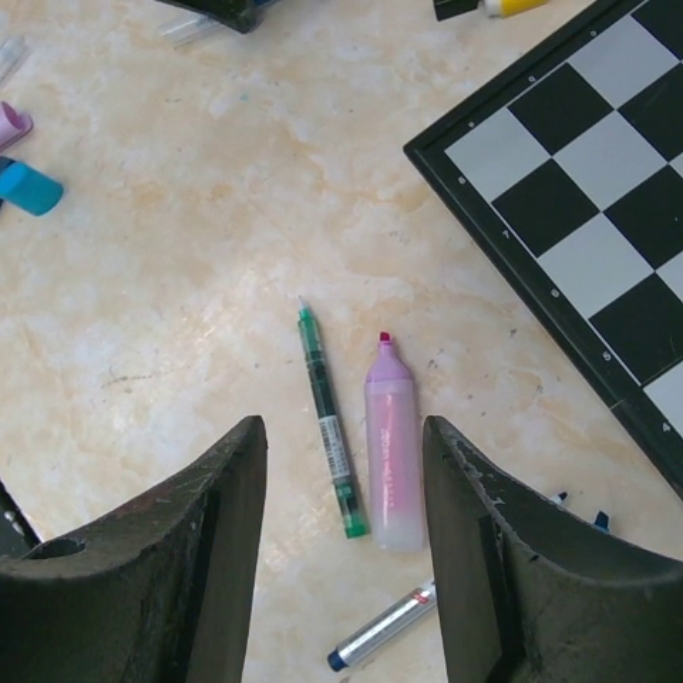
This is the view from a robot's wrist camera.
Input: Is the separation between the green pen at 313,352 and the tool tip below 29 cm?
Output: Yes.
